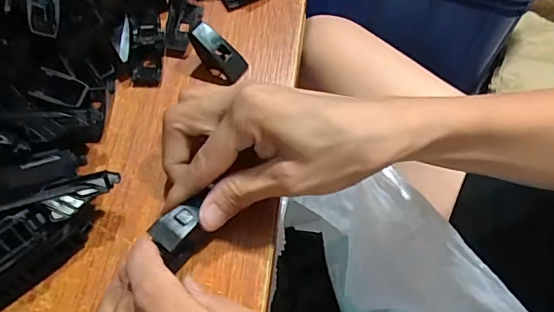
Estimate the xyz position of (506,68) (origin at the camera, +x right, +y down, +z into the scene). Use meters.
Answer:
(0.486, -0.186, 1.006)

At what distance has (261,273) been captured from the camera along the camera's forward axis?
0.251 metres

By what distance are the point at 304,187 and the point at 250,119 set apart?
0.042 m

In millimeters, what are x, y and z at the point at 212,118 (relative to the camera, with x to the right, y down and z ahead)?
(-33, -19, 245)

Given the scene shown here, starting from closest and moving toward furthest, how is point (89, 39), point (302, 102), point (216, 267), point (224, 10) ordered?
point (302, 102), point (216, 267), point (89, 39), point (224, 10)

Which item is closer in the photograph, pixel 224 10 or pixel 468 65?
pixel 224 10

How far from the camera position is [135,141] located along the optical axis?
0.944ft

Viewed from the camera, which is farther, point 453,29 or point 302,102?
point 453,29

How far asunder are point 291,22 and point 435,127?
139mm

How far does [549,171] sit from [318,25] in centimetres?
26.4

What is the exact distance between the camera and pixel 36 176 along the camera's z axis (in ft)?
0.813

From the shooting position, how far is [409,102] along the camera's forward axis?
24.4cm

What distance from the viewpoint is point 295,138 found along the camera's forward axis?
22.0cm

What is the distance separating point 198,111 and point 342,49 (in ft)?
0.777

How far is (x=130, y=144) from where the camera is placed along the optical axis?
28.7 cm

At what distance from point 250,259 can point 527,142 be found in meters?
0.164

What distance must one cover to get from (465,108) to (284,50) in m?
0.125

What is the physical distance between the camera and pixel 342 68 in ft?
1.423

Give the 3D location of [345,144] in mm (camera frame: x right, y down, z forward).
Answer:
(32, -5, 222)

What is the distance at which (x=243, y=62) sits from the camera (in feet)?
1.012

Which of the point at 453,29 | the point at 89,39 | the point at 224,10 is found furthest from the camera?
the point at 453,29

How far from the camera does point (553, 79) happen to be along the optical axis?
1.001m
